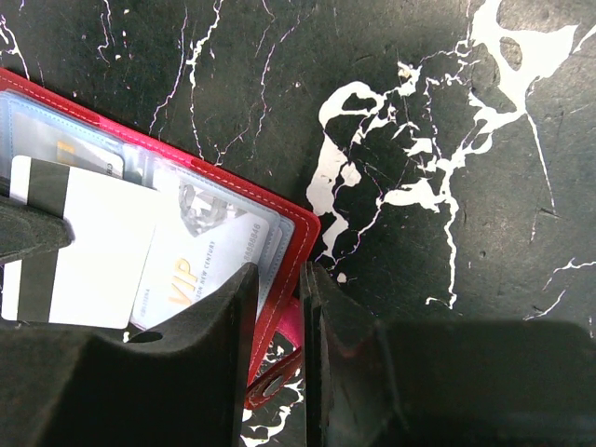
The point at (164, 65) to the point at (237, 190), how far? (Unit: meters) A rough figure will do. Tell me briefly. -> The straight-line distance between the point at (164, 65) and the point at (237, 190) is 0.05 m.
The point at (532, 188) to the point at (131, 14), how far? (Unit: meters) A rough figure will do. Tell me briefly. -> The straight-line distance between the point at (532, 188) and the point at (131, 14) is 0.15 m.
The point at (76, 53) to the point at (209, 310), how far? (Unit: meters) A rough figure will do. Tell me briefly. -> The straight-line distance between the point at (76, 53) and the point at (209, 310) is 0.12 m.
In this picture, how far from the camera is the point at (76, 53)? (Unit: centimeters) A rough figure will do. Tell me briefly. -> From the lens, the point at (76, 53) is about 15 cm away.
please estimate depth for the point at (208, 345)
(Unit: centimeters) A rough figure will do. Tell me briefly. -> The point at (208, 345) sits 6 cm from the camera.
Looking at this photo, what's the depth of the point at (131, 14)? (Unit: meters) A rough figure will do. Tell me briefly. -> In this image, the depth of the point at (131, 14) is roughly 0.13 m.
